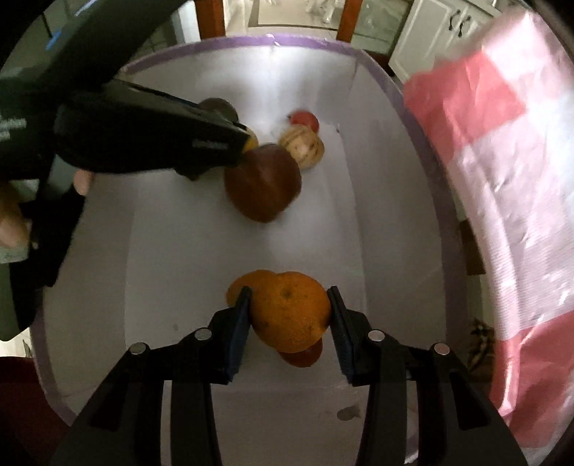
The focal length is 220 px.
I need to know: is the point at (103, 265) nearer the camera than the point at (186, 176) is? yes
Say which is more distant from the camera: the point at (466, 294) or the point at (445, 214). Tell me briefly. Looks like the point at (445, 214).
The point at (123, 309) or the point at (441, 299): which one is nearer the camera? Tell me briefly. The point at (441, 299) is in front.
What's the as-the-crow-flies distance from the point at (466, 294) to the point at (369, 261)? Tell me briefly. approx 11.4 cm
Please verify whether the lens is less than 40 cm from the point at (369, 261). yes
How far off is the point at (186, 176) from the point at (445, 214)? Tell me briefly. About 22.2 cm.
